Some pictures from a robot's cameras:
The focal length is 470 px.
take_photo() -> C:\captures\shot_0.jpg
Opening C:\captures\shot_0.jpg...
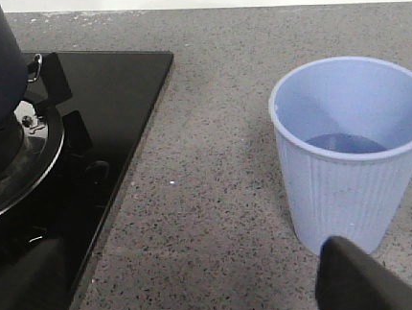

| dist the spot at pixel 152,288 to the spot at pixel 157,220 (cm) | 5.3 |
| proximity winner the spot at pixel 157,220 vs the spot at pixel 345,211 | spot at pixel 345,211 |
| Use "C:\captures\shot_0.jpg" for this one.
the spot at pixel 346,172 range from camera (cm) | 22.8 |
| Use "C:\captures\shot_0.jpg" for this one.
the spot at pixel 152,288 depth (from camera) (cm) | 30.2 |
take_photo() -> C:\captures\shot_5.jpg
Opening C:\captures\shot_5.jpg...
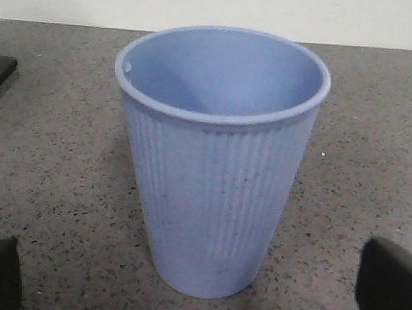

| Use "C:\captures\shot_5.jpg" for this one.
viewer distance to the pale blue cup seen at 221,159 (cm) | 15.6 |
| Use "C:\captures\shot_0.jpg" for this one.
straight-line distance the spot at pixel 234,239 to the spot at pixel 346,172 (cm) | 11.5 |
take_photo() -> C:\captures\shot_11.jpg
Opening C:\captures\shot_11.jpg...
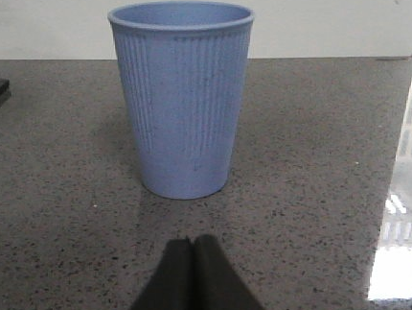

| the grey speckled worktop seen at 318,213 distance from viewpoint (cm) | 27.9 |
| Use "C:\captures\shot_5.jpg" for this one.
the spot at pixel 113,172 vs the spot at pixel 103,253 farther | spot at pixel 113,172 |
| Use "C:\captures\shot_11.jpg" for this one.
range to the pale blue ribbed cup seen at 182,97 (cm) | 24.2 |
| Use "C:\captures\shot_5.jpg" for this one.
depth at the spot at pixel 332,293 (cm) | 23.2 |
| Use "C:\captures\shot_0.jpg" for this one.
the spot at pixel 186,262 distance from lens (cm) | 31.2 |
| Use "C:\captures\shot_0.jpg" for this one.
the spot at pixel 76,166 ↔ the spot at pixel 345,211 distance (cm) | 21.8 |
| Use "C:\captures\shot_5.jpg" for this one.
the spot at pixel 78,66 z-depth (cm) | 40.5 |
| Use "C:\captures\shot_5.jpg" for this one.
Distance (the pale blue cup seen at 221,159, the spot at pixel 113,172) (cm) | 15.1 |
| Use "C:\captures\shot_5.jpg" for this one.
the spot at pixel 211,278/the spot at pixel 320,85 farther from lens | spot at pixel 211,278 |
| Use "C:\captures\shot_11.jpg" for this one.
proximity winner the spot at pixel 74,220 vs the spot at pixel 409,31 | spot at pixel 74,220 |
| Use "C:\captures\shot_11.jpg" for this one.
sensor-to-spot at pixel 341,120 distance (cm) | 40.8 |
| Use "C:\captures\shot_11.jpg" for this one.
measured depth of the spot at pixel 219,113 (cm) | 25.8 |
